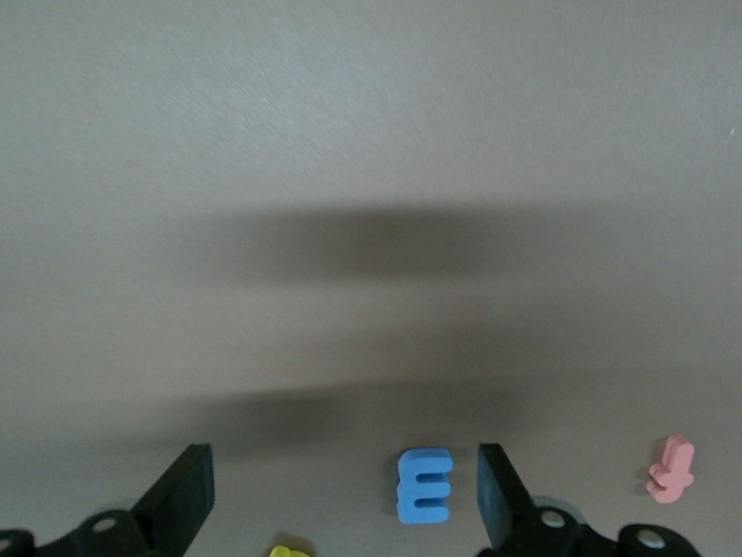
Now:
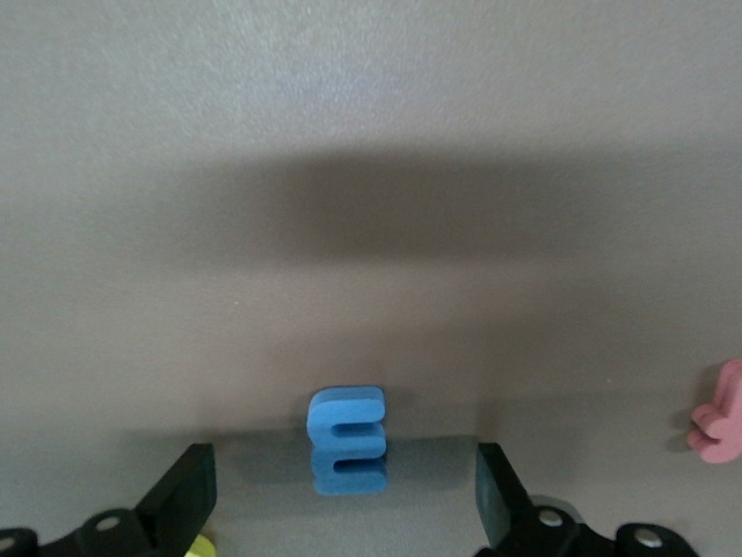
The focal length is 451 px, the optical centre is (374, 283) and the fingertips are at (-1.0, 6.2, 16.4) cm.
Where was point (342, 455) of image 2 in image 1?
[421, 495]
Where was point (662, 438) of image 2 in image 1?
[630, 485]
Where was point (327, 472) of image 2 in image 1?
[409, 507]
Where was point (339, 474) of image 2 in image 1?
[417, 508]
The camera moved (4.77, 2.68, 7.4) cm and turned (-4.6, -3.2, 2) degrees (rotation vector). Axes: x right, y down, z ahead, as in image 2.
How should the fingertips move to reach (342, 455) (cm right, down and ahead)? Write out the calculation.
Same point in image 1: (421, 495)
Lens distortion: small
Without the rotation = (421, 495) rotated by (4.6, 3.2, -2) degrees = (451, 452)
Shift in x = 451 − 342 = 109 px
Pixels from centre = 451 − 374 = 77 px
Depth = (focal length × move right − pixels from centre × move ahead) ÷ shift = (451 × 4.77 − 77 × 7.4) ÷ 109 = (2151.27 − 569.8) ÷ 109 = 1581.47 ÷ 109 = 14.5 cm
Right of the camera = (x − centre x) × depth ÷ focal length = (342 − 374) × 14.5 ÷ 451 = -1.0 cm
Down from the camera = (y − centre y) × depth ÷ focal length = (455 − 283) × 14.5 ÷ 451 = 5.5 cm
Offset = (right, down, depth) − fingertips = (-1.0, 5.5, 14.5) − (-1.0, 6.2, 16.4) = (0.0, -0.7, -1.9) cm
Between the fingers? yes
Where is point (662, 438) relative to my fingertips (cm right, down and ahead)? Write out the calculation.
Same point in image 1: (630, 485)
Lens distortion: small
Without the rotation = (630, 485) rotated by (4.6, 3.2, -2) degrees = (662, 440)
Shift in y = 440 − 438 = 2 px, too small to triangulate
Depth ≈ 14.9 cm
Right of the camera = (x − centre x) × depth ÷ focal length = (662 − 374) × 14.9 ÷ 451 = 9.5 cm
Down from the camera = (y − centre y) × depth ÷ focal length = (438 − 283) × 14.9 ÷ 451 = 5.1 cm
Offset = (right, down, depth) − fingertips = (9.5, 5.1, 14.9) − (-1.0, 6.2, 16.4) = (10.5, -1.1, -1.5) cm
Between the fingers? no
